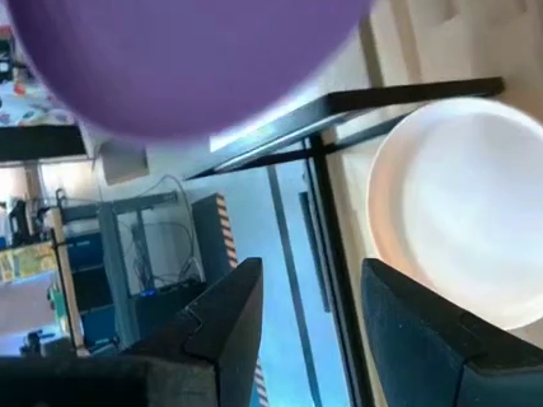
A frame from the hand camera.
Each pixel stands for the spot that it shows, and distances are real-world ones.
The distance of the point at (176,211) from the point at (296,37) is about 10.4 ft.
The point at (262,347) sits 8.0 ft from the camera.
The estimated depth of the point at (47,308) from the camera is 9.5 ft.
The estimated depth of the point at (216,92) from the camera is 0.5 ft.
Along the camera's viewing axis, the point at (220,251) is 8.9 ft out.
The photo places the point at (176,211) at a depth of 10.6 ft.
